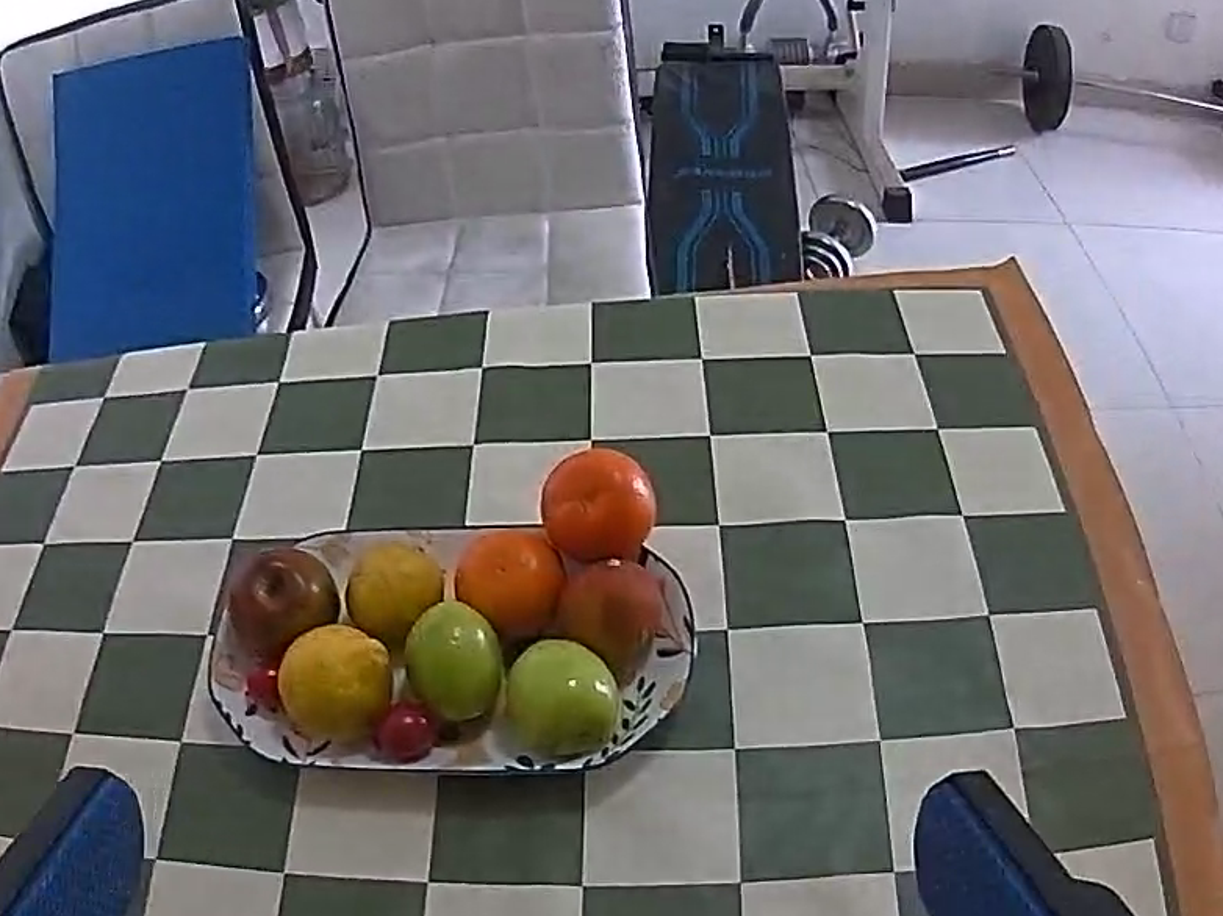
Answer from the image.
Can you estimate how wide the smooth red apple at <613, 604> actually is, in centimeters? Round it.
5 cm
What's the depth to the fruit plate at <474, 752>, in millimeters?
490 mm
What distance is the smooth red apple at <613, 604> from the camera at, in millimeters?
485 mm
